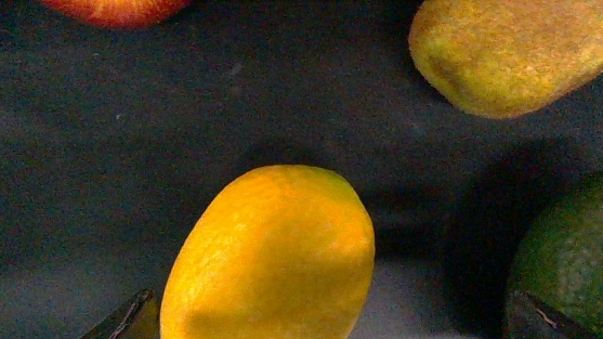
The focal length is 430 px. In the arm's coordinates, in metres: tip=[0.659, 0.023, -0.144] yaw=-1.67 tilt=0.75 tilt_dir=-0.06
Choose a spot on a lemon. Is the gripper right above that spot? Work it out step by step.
Lemon: at (265, 290)
Where the gripper would land: (324, 306)
Gap right in the picture ≈ -0.015 m
Gap up in the picture ≈ 0.003 m
Picture right, in the arm's axes = (cos(yaw), sin(yaw)) = (cos(-1.67), sin(-1.67)) = (-0.099, -0.995)
Picture up, in the arm's axes = (-sin(yaw), cos(yaw)) = (0.995, -0.099)
Move = gap right * picture right + gap up * picture up = -0.015 * (-0.099, -0.995) + 0.003 * (0.995, -0.099) = (0.004, 0.015) m
Goal = tip + move = (0.659, 0.023) + (0.004, 0.015) = (0.663, 0.038) m
Length of the move = sqrt(0.004^2 + 0.015^2) = 0.016 m
Lined up (within 0.02 m)? 0.016 < 0.02, so yes
